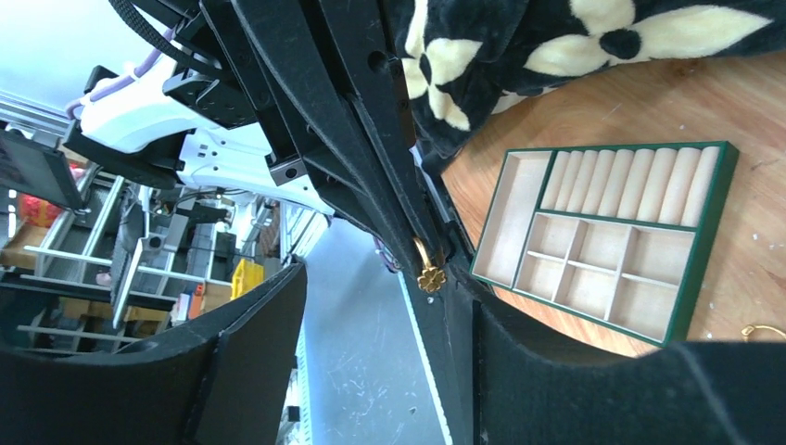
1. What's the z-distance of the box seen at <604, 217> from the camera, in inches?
13.5
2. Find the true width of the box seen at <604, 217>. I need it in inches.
6.1
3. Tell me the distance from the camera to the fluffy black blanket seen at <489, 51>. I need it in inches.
14.1
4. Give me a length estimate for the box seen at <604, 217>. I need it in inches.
8.6
